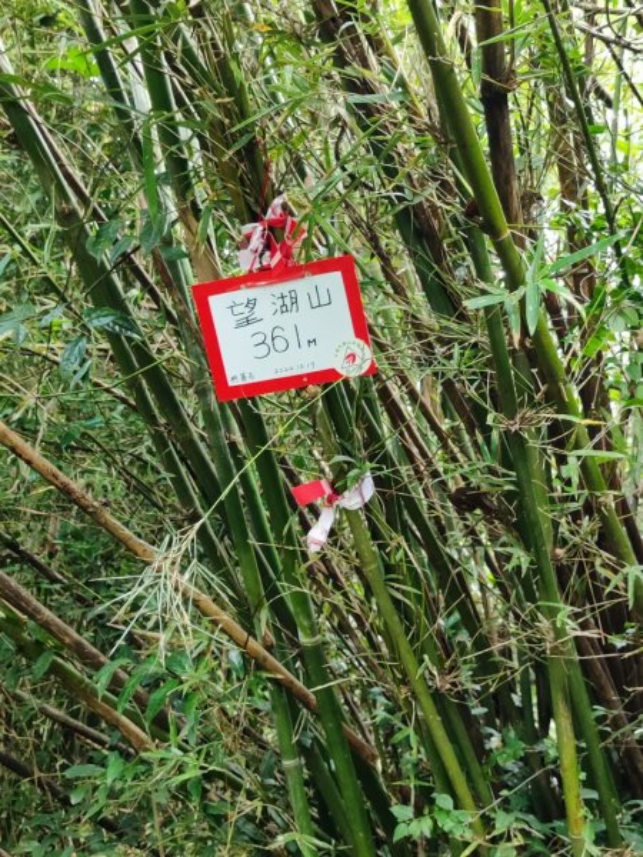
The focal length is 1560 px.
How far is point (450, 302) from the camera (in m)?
2.514
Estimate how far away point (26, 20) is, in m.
2.588
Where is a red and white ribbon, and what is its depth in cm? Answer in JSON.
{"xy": [330, 506], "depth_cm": 233.6}
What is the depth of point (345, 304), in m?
2.242
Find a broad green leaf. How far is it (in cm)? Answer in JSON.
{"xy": [583, 253], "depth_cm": 213.0}
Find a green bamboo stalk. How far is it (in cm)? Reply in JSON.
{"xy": [240, 532], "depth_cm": 243.9}
